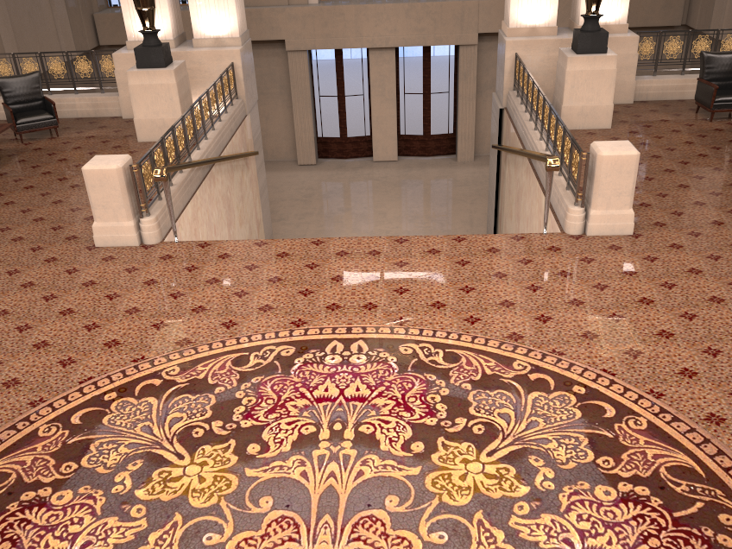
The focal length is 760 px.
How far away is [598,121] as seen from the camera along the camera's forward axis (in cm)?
1071

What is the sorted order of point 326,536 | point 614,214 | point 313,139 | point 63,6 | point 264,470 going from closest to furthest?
point 326,536 → point 264,470 → point 614,214 → point 63,6 → point 313,139

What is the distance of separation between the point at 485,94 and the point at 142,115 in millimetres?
10464

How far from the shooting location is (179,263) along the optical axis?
729cm

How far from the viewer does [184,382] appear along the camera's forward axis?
5439mm

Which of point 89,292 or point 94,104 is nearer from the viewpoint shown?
point 89,292

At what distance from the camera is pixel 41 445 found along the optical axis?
4.84 m

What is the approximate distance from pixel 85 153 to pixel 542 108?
20.1ft

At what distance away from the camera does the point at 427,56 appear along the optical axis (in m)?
18.7

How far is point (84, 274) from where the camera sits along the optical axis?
7.17 metres

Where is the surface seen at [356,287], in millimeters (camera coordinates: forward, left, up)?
(6670, 78, -121)

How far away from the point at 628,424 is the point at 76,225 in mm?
6110

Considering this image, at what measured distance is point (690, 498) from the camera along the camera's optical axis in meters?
4.14

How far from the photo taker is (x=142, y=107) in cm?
1091

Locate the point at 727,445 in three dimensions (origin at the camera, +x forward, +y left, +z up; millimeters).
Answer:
(4535, -2210, -1044)

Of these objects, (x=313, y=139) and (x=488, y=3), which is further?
(x=313, y=139)

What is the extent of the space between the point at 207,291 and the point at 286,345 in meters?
1.24

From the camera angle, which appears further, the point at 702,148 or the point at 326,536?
the point at 702,148

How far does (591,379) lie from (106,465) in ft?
10.7

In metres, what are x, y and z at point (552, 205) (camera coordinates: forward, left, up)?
(8.22, -1.99, 0.72)

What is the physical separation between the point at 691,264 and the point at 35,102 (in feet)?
31.0

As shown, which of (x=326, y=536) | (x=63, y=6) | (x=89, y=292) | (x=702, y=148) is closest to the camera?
(x=326, y=536)

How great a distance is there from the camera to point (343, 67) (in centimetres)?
1891
